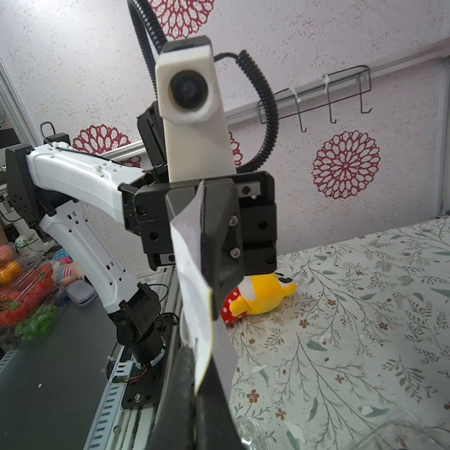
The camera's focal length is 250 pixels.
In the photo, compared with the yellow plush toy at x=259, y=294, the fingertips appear lower.
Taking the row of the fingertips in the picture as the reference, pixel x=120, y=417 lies below it.
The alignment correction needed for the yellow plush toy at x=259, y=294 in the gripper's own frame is 5in right and 10in down.
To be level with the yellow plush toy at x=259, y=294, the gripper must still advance 13in.
